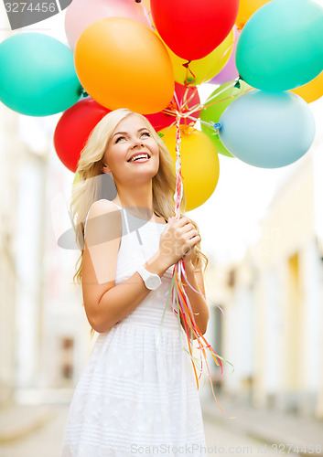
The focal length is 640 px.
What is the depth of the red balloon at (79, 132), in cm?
281.1
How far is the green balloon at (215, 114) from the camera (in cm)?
298.8
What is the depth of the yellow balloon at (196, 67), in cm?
286.5
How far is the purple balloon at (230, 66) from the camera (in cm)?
312.9
